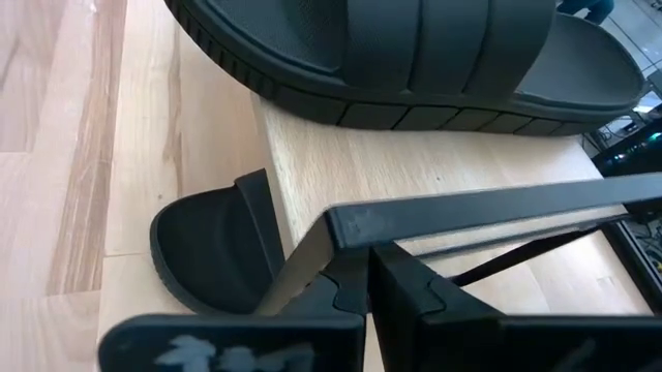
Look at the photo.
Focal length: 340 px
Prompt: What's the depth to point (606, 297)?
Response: Somewhere near 14.2 inches.

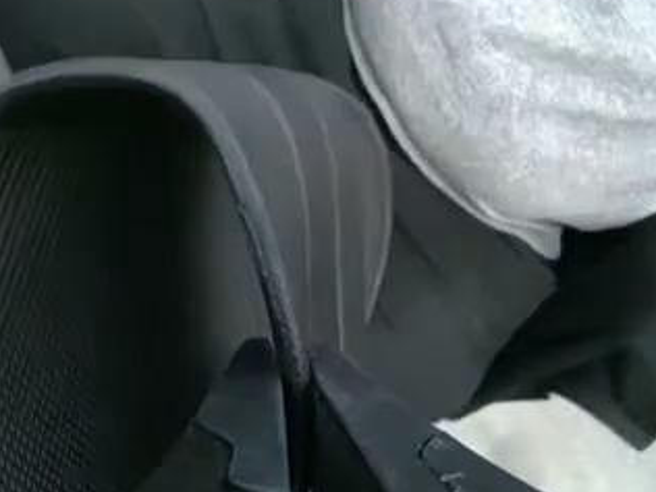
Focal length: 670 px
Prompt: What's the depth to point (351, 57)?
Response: Somewhere near 22.7 inches.

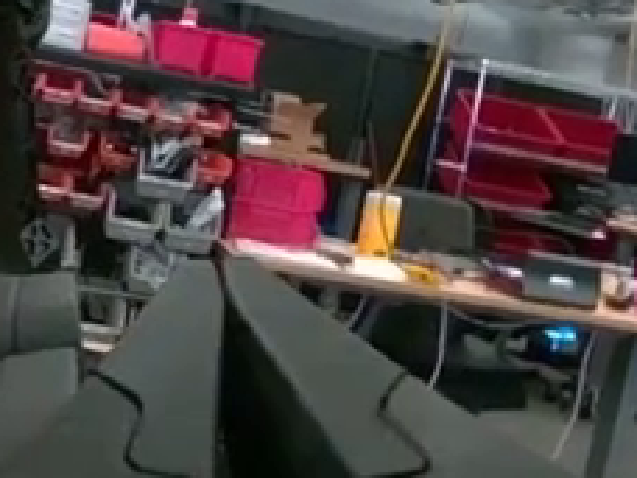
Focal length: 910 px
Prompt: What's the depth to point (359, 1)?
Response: Somewhere near 195.6 inches.

